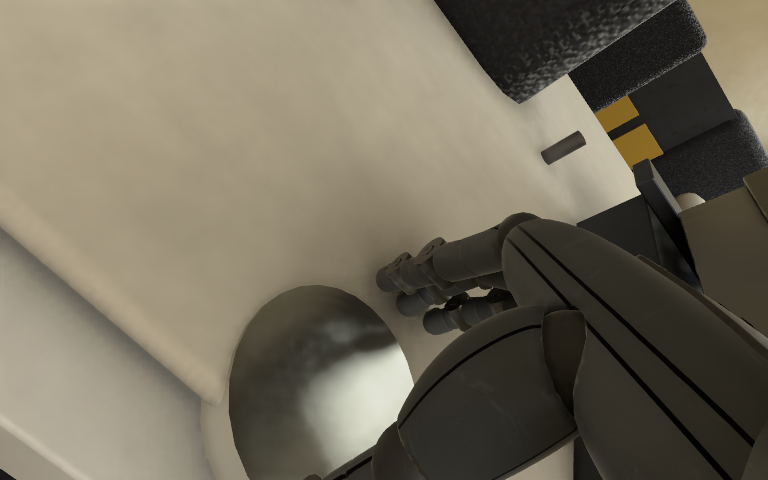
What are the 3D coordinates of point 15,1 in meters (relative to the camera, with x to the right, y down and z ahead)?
(-0.109, -0.071, 0.133)

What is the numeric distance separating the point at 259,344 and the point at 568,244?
9.6 cm

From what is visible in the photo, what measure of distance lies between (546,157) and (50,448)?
1.430ft

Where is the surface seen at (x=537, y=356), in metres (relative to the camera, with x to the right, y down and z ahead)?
(0.025, 0.019, 0.074)

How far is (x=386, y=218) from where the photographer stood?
0.219 metres

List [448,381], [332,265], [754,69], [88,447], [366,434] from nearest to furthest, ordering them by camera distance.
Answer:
1. [448,381]
2. [88,447]
3. [366,434]
4. [332,265]
5. [754,69]

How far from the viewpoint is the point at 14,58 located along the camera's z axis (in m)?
0.126

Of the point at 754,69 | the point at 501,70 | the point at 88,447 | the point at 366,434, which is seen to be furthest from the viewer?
the point at 754,69

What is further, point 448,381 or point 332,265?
point 332,265

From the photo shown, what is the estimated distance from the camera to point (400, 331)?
0.192 meters

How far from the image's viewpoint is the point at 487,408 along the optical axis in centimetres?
7.5

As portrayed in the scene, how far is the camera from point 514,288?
0.100 meters

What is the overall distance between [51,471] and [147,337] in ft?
0.129

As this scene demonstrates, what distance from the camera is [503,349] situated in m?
0.077

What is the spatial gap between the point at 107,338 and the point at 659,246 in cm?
36.3

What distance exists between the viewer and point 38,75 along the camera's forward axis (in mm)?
128

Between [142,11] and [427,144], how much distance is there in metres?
0.167

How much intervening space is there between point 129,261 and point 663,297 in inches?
5.02

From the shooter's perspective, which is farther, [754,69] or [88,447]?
[754,69]

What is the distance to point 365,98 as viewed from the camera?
0.252 meters

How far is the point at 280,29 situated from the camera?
22.2 centimetres

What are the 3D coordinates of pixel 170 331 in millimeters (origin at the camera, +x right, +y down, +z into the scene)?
(-60, 26, 125)

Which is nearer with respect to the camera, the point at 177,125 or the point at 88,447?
the point at 88,447
